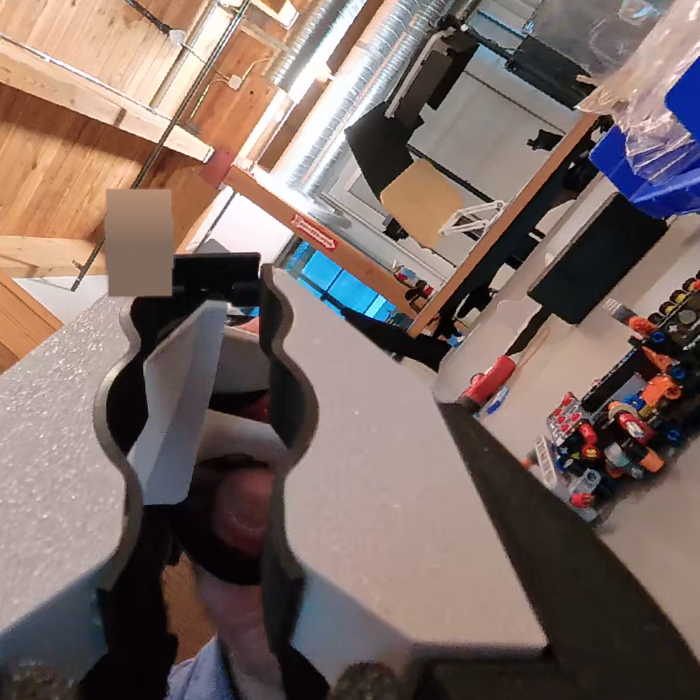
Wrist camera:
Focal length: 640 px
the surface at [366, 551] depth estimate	7.5 centimetres
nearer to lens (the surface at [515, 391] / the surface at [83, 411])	the surface at [83, 411]
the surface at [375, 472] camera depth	8.5 centimetres
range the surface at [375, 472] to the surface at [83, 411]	4.1 centimetres
